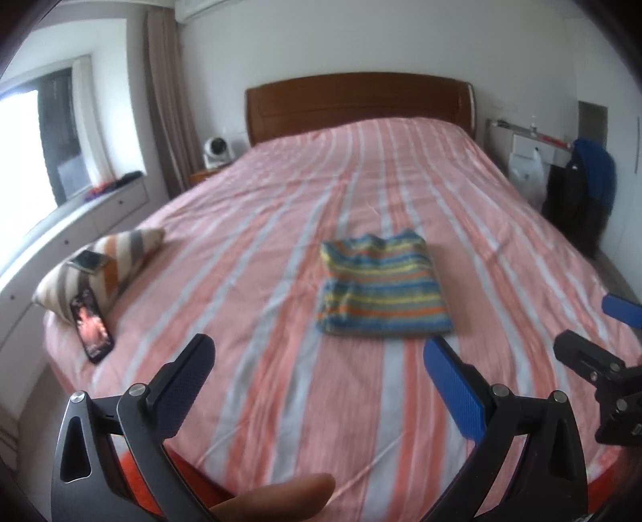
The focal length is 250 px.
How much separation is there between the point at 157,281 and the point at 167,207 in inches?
22.65

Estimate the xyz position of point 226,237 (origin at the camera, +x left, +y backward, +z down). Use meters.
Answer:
(0.230, -0.590, -0.067)

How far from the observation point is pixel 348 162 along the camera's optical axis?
1158 millimetres

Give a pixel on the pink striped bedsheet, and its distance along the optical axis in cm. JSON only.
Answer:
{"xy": [280, 240], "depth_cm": 55.2}

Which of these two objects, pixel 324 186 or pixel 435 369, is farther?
pixel 324 186

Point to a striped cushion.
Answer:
[100,264]

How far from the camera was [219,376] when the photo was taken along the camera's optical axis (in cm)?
28.0

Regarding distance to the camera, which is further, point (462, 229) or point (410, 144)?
point (410, 144)

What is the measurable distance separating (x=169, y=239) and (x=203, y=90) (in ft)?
6.553

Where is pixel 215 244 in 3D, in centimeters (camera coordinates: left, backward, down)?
(25.2, -56.9, -5.0)

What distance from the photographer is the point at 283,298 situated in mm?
397

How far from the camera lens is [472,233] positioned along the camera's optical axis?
0.528 metres

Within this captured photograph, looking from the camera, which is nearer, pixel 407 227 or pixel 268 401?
pixel 268 401

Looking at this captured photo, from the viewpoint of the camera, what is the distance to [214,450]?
20.4cm

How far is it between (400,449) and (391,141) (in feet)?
4.939

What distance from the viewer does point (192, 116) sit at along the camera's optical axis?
1.873m

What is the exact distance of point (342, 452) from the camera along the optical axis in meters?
0.202

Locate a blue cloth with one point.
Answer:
[600,168]

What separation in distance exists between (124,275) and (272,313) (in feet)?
1.272

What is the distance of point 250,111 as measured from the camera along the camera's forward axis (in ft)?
5.602
